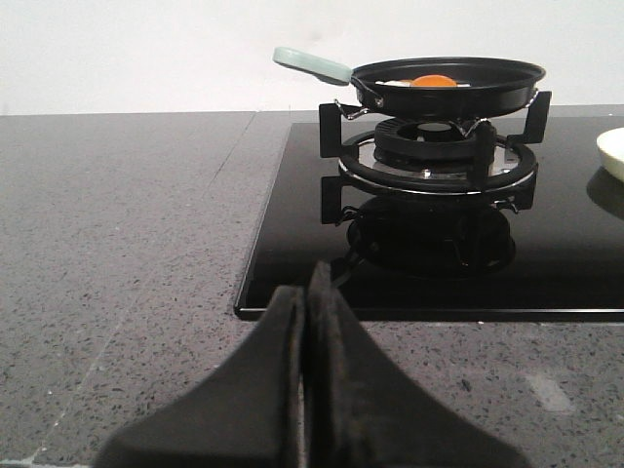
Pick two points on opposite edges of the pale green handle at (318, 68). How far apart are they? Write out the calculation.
True size ≈ 6.2 cm
Endpoints: (273, 54), (350, 78)
Size in the image = √((350 - 273)² + (78 - 54)²) = 81 px
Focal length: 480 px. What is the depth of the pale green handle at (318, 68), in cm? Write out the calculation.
Distance from the camera = focal length · true size / size in the image = 480 · 6.2 / 81 = 36.7 cm
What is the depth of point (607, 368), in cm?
21.5
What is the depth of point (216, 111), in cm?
71.9
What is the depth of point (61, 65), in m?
0.694
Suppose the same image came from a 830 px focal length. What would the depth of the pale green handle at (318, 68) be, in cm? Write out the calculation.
Distance from the camera = focal length · true size / size in the image = 830 · 6.2 / 81 = 63.5 cm
